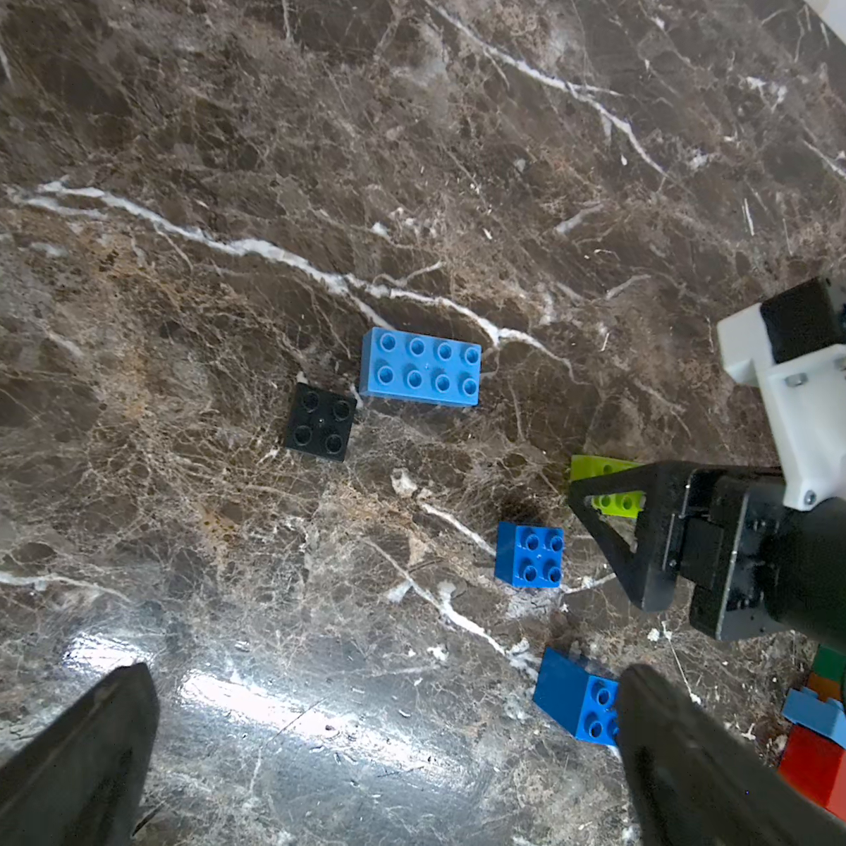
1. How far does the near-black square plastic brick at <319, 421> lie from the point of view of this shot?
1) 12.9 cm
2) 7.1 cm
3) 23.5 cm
3
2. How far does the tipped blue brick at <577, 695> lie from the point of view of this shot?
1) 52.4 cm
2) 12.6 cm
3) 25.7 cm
3
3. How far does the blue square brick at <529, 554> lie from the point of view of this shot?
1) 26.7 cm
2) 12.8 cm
1
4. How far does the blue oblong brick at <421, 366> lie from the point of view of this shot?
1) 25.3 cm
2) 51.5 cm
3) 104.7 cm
1
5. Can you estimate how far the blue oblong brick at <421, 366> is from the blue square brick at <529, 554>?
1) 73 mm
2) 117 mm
2
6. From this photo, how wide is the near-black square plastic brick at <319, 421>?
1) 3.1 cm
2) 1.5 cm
1
